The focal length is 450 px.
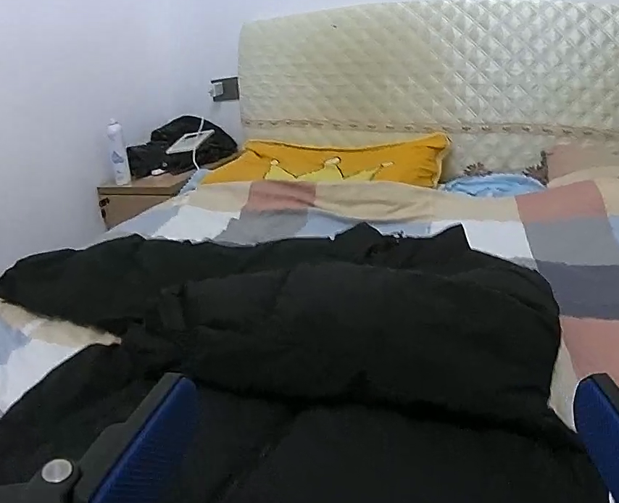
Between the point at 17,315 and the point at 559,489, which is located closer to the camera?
the point at 559,489

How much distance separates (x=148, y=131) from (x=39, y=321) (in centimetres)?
118.6

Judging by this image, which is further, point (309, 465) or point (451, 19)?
point (451, 19)

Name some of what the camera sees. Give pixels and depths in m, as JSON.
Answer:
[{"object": "jacket", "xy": [362, 495], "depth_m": 0.291}]

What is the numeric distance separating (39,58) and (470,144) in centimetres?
140.3

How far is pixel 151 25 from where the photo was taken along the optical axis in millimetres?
1569

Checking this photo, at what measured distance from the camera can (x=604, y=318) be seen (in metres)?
0.50

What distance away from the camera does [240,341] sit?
425 mm

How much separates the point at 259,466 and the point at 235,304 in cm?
18.0

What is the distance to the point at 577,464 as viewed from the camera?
27.8 centimetres

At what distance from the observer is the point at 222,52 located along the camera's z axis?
1.53 m

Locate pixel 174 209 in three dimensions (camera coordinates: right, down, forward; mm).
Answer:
(-355, -106, 1126)

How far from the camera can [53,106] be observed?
1285 millimetres

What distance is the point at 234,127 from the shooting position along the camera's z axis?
164.5cm

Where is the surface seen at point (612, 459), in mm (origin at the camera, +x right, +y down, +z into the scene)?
(66, 48, 75)

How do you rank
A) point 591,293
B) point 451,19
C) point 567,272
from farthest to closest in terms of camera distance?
point 451,19, point 567,272, point 591,293

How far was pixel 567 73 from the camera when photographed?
94.4 centimetres

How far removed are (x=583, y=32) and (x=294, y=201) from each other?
85.7 cm
